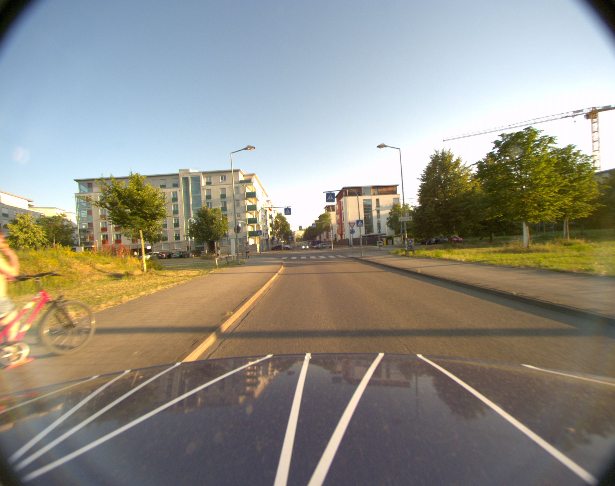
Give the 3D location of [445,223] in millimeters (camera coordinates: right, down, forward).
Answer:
(14226, -2303, 22513)

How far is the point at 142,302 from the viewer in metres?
6.29

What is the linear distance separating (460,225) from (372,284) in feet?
62.6

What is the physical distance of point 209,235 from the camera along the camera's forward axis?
26.1 m

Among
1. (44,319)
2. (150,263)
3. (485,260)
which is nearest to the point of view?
(44,319)

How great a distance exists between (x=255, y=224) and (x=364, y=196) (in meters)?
27.6

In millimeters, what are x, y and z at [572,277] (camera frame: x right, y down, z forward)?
(8261, 990, 6759)

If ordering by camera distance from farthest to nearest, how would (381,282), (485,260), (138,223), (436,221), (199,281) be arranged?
1. (436,221)
2. (485,260)
3. (138,223)
4. (199,281)
5. (381,282)

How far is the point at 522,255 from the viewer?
1311cm

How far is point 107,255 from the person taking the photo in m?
13.8

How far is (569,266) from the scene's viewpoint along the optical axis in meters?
8.45

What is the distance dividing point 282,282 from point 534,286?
8165 mm

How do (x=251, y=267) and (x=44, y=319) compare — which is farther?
(x=251, y=267)

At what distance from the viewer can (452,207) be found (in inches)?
836

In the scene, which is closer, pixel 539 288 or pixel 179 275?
pixel 539 288

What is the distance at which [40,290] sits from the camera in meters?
2.59

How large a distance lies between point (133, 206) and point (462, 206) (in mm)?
25331

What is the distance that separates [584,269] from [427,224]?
1737 centimetres

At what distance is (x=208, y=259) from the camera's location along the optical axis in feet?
85.3

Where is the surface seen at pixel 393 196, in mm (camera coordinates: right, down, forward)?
(21539, -12417, 54619)

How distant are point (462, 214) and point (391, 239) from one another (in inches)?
994

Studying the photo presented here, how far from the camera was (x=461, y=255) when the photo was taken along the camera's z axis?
47.9 ft

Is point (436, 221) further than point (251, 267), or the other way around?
point (436, 221)
